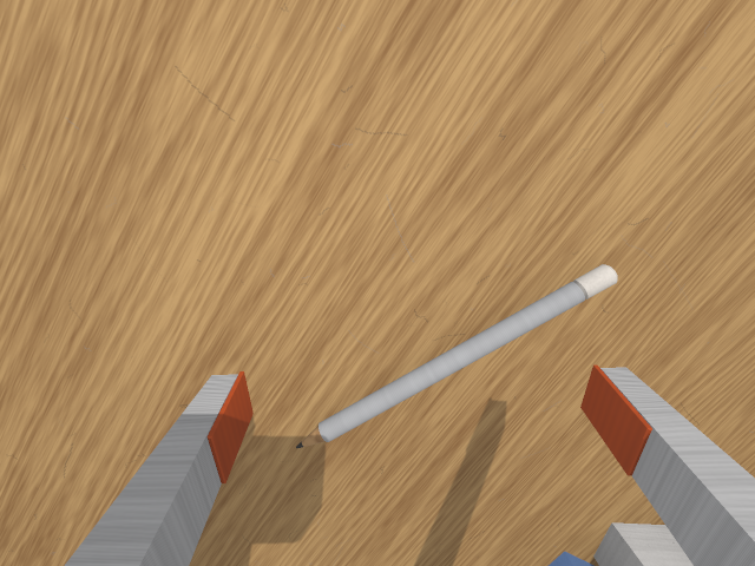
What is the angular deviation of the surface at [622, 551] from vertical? 0 degrees
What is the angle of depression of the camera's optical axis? 69 degrees
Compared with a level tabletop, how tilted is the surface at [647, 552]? 90 degrees
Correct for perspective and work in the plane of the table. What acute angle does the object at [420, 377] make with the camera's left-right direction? 30 degrees
